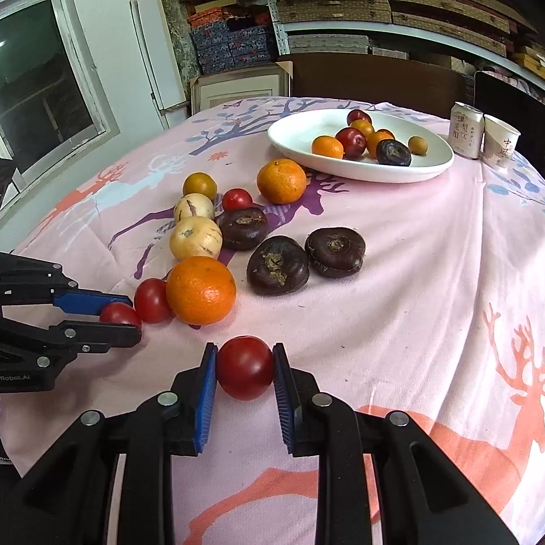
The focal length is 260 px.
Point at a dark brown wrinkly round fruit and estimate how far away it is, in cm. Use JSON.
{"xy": [336, 250], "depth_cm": 16.8}
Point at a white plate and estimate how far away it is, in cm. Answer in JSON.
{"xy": [294, 133], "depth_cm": 33.6}
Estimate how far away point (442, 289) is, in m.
0.15
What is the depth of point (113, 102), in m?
0.98
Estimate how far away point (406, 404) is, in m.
0.11
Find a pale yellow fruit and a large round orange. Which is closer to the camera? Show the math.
Pale yellow fruit: at (196, 235), depth ≈ 19.0 cm
Large round orange: at (201, 284), depth ≈ 14.9 cm
Compare the depths: 14.9 < 19.0
Closer to the camera: large round orange
